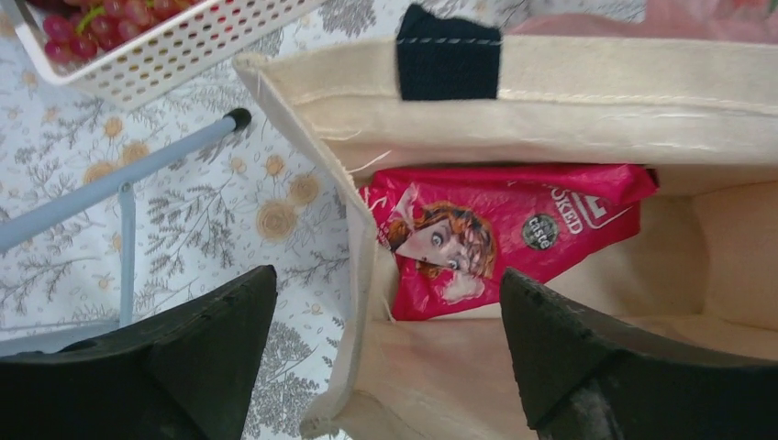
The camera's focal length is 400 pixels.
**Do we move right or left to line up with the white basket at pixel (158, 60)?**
left

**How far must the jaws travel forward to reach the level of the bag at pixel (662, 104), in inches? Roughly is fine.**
2

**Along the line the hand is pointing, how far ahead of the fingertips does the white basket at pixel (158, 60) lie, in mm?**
259

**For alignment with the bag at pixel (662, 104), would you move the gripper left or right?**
right

